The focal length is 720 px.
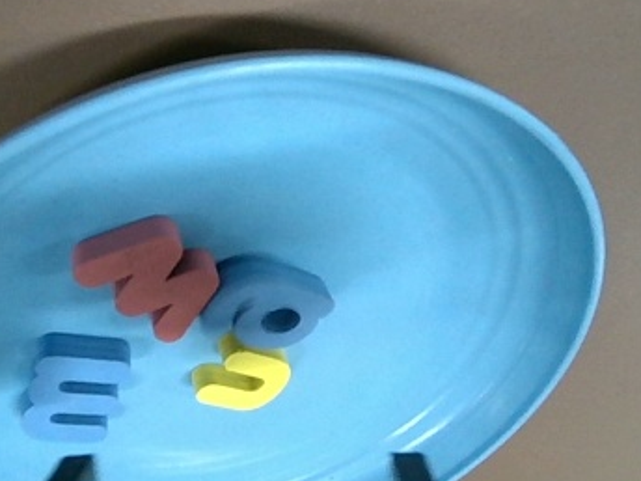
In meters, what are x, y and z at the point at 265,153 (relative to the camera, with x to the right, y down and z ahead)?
(-0.013, -0.020, 0.163)

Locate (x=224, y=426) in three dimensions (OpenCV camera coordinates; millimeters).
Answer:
(-30, 59, 229)

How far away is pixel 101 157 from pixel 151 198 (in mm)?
17

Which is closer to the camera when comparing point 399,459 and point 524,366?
point 399,459

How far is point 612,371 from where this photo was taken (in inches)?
11.31

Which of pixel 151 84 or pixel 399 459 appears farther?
pixel 399 459

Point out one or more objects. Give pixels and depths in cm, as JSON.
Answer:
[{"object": "sky-blue plate", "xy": [476, 179], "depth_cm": 18.6}]

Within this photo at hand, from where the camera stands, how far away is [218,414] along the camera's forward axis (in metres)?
0.225

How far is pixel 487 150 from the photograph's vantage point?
176mm

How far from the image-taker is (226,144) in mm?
158

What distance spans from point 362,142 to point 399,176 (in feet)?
0.054

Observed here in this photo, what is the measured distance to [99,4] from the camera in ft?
0.442

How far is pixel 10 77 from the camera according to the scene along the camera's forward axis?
139mm

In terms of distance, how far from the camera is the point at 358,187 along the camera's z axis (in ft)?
0.590

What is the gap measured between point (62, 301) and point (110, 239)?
0.025m

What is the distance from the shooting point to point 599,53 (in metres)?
0.179

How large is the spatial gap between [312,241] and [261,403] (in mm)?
56

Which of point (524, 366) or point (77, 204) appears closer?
point (77, 204)
